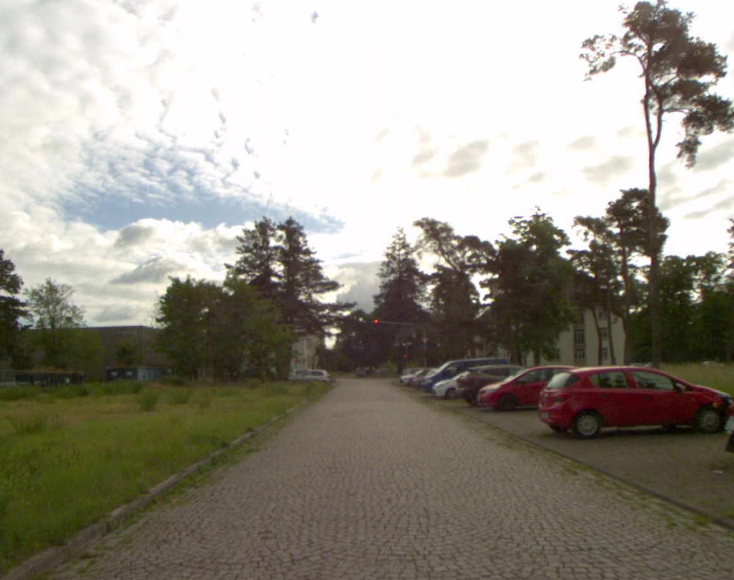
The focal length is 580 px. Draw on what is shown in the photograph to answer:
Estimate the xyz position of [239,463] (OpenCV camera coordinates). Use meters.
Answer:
(-2.46, 3.32, 10.75)

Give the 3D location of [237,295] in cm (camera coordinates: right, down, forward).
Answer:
(-1181, 65, 5300)

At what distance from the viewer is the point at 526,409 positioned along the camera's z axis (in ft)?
63.4

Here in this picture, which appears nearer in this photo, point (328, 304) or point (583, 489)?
point (583, 489)

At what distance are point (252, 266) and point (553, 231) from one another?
35.1 meters

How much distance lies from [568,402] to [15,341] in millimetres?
81127

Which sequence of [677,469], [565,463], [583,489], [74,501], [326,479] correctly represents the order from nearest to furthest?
[74,501] < [583,489] < [326,479] < [677,469] < [565,463]

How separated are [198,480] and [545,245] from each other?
61.3 metres

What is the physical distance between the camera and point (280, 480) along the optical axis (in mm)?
8616

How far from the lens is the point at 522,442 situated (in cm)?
1263

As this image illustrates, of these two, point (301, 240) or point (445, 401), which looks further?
point (301, 240)

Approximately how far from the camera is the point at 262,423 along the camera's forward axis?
16134mm

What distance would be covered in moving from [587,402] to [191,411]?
1575 centimetres

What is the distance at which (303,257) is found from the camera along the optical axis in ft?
239

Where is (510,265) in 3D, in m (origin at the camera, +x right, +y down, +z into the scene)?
(12.85, -1.94, 53.58)

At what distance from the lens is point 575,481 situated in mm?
8336

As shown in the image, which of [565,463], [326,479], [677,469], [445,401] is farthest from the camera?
[445,401]

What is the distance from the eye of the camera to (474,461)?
32.2 ft

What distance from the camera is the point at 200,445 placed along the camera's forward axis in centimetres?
1126

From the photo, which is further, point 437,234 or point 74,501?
point 437,234

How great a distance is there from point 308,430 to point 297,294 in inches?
2211

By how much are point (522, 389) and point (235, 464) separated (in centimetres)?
1163

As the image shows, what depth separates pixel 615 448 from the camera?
1156 cm
